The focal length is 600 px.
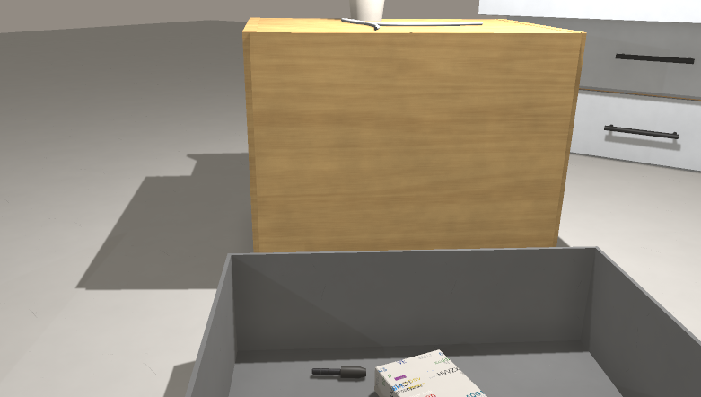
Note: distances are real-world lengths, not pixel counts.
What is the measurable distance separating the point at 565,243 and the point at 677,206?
32.5 centimetres

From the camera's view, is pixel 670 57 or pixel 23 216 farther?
pixel 670 57

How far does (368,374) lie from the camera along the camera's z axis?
24.55 inches

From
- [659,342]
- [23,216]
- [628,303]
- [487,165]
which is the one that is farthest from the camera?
[23,216]

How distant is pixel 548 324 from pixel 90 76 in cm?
236.6

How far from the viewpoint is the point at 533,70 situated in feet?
2.453

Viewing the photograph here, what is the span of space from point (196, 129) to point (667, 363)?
1.378 metres

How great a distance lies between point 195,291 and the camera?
79.5cm

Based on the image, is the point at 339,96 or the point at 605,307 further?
the point at 339,96

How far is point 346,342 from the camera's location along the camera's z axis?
0.668 metres

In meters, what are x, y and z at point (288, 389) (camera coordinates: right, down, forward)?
(-0.062, 0.192, 0.601)

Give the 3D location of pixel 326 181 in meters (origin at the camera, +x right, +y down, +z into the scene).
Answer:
(-0.031, -0.021, 0.763)

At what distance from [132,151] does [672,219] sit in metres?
1.171

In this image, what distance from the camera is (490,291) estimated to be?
2.159ft

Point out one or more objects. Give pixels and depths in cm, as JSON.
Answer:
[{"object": "plug", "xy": [343, 372], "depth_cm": 61.2}]

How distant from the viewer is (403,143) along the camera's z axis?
759 millimetres

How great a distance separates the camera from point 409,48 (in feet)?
2.359

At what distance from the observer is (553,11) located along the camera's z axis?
118.4 cm
